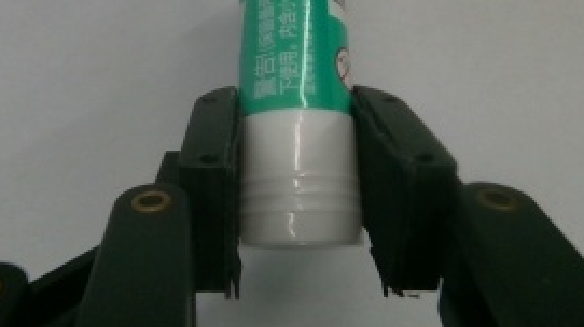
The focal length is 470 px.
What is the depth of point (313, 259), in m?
0.134
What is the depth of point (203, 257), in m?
0.072
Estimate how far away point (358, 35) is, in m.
0.163
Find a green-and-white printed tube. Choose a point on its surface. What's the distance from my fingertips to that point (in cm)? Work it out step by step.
Where the fingertips would meet: pixel (286, 130), depth ≈ 11.4 cm
Green-and-white printed tube: pixel (300, 183), depth ≈ 7.7 cm
Ahead = object depth - fingertip depth = 7.7 - 11.4 = -3.7 cm
Right of the fingertips ≈ -0.1 cm
Down from the fingertips ≈ 0.7 cm
Straight-line distance = √(ahead² + right² + down²) = √((-3.7)² + (-0.1)² + 0.7²) = 3.8 cm
